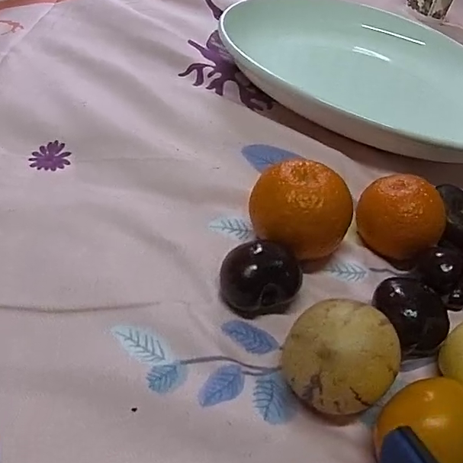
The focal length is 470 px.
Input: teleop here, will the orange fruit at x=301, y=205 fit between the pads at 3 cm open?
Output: No.
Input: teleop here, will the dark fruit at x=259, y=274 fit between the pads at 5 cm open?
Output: Yes.
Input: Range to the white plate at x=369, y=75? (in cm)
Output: 33.1
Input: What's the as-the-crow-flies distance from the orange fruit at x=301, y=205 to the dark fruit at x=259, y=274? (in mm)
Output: 36
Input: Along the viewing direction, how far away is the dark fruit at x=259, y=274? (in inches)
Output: 7.2
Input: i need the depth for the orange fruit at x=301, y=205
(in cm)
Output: 18.8
